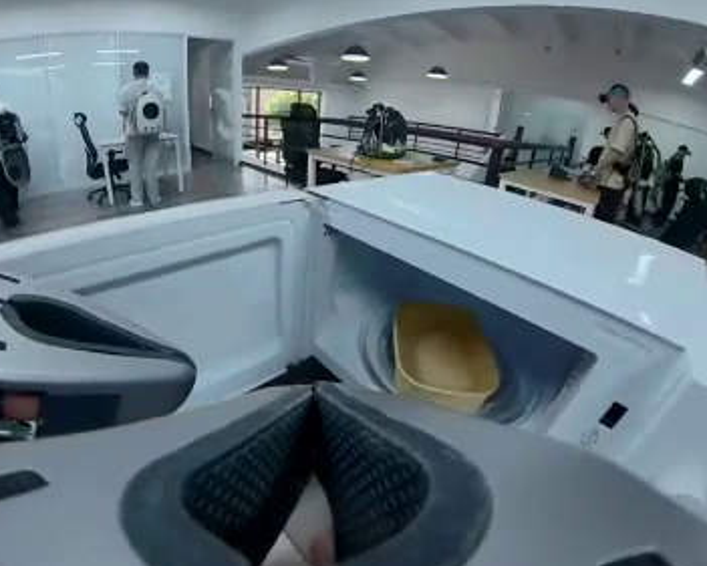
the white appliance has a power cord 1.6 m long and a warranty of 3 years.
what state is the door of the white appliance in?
the door is wide open.

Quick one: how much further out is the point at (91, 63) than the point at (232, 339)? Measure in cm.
229.0

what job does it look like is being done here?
loading or unloading a microwave

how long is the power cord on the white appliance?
the power cord is 1.6 m long.

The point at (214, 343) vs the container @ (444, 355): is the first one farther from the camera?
no

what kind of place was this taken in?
an open office-like room

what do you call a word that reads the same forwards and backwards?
a palindrome

